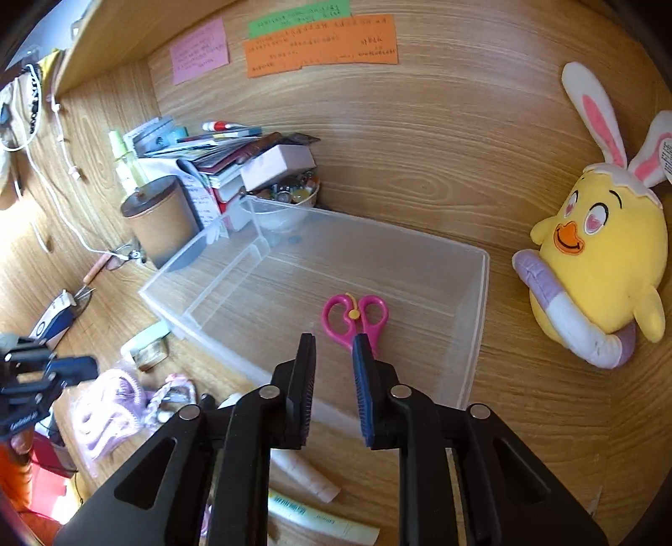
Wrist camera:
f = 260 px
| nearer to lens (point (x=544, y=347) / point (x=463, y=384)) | Point (x=463, y=384) |
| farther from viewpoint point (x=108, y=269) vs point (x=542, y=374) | Point (x=108, y=269) |
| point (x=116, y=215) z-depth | 0.365 meters |
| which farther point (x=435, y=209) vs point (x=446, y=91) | Point (x=435, y=209) |
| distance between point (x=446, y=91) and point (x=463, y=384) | 0.269 meters |
